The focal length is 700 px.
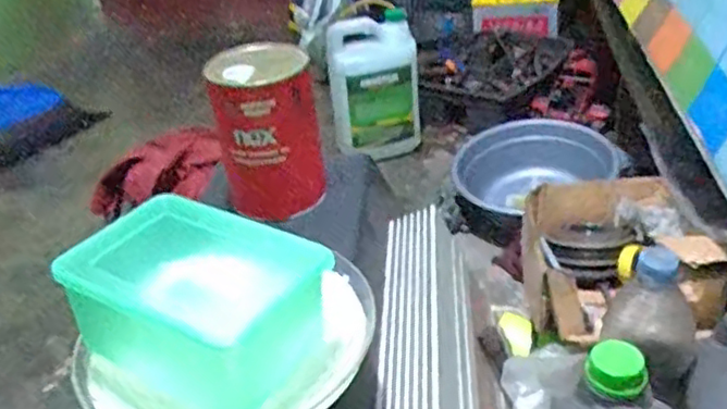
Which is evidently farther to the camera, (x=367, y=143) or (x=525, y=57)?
(x=525, y=57)

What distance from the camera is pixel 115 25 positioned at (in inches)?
66.57

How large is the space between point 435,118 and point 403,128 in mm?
145

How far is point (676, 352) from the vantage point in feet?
2.125

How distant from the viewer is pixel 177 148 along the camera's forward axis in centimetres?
106.7

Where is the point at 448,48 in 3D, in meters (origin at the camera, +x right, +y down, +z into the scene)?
(0.253, -0.463, 2.063)

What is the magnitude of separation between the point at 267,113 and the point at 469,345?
0.287m

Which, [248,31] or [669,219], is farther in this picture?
[248,31]

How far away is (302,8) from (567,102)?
819 mm

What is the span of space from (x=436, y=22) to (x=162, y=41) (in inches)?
31.02

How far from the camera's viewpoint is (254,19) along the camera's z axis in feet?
6.671

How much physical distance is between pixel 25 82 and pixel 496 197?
1.062 m

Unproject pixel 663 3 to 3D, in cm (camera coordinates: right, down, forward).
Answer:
(39.8, -26.6, 92.3)

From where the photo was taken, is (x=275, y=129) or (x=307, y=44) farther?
(x=307, y=44)

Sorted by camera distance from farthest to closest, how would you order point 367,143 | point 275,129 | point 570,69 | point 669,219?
point 570,69
point 367,143
point 669,219
point 275,129

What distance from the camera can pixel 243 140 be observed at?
631mm

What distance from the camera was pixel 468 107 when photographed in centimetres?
161.4

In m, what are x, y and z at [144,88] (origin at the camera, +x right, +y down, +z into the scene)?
(-0.625, -0.330, 1.982)

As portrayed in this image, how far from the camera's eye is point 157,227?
505 millimetres

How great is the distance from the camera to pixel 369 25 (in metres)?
1.405

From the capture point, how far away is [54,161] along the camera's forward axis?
5.893 feet

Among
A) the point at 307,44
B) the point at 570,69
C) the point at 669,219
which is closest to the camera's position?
the point at 669,219

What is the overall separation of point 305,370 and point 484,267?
791mm
